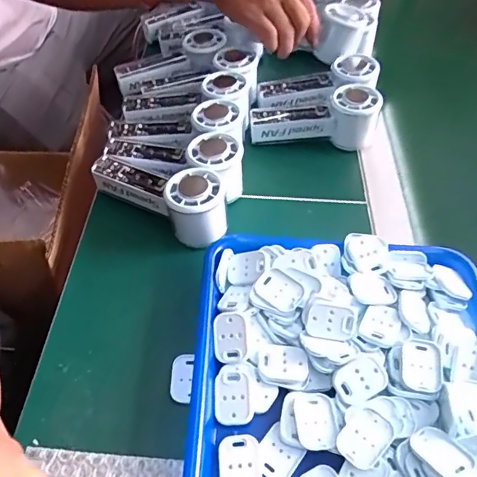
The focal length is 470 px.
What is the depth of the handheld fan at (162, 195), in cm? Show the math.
Edges: (97, 189), (226, 205)
Actual span: about 13.2 cm
Span in pixels = sqrt((226 - 97)^2 + (205 - 189)^2) = 130 px
Distance = focal length * actual span / span in pixels = 470 * 13.2 / 130 = 47.7 cm
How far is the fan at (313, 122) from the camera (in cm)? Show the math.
Edges: (249, 116), (379, 116)
Actual span: about 15.6 cm
Span in pixels = 379 - 249 = 130 px
Distance = focal length * actual span / span in pixels = 470 * 15.6 / 130 = 56.4 cm
